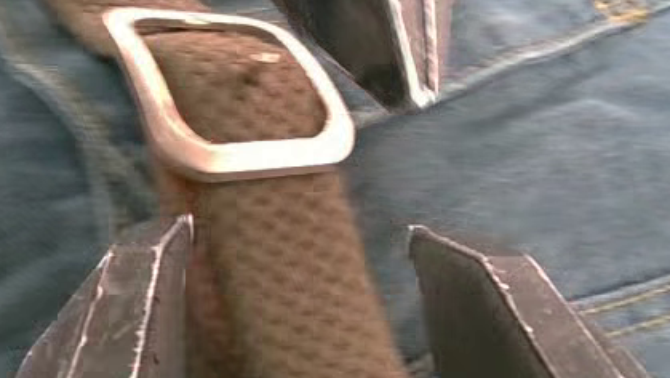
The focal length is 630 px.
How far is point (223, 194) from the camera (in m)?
0.111
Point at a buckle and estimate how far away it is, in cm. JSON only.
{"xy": [210, 162], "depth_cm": 10.9}
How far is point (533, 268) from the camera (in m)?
0.076
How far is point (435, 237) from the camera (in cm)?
9.0
